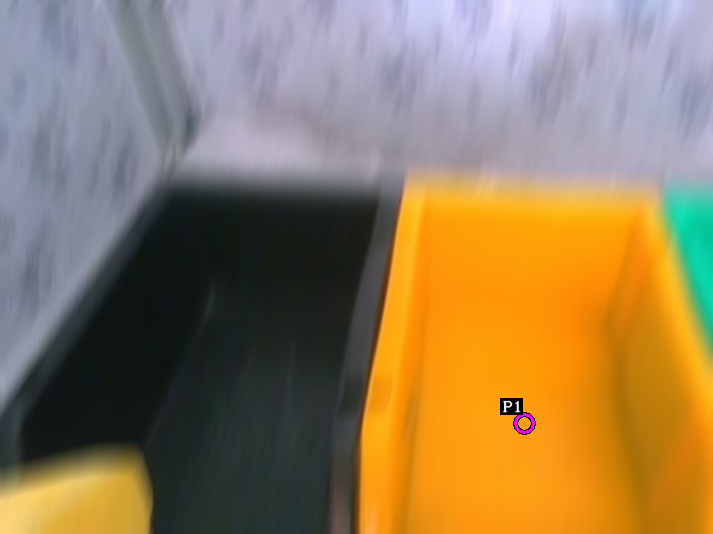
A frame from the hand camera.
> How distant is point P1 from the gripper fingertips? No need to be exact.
197 mm
